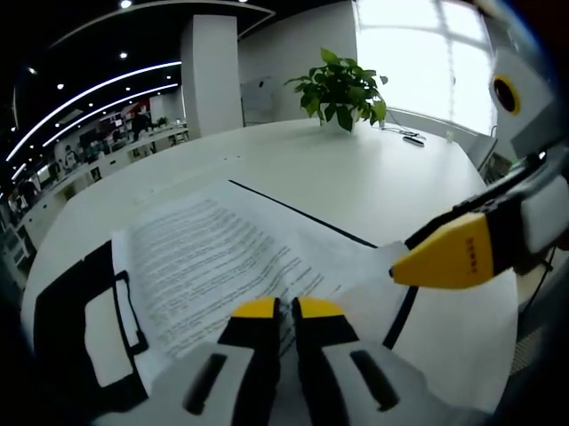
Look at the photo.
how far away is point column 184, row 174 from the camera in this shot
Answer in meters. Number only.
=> 0.380
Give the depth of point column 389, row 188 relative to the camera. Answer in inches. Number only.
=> 10.8
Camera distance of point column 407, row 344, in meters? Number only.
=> 0.085
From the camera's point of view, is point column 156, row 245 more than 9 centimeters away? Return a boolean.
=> True
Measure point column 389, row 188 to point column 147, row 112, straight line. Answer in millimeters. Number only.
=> 7108
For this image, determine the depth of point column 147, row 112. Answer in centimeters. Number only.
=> 426.9
